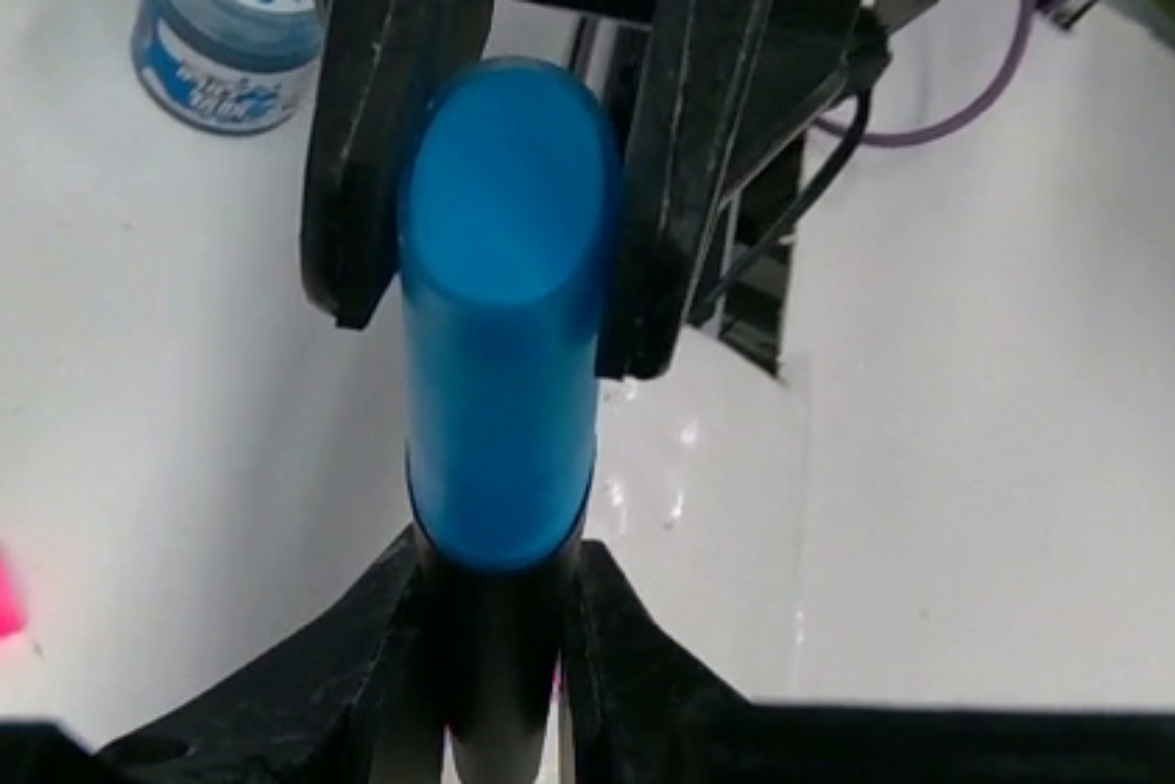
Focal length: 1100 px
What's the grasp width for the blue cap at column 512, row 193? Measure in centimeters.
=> about 1.5cm
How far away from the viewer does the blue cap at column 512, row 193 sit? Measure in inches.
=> about 3.3in
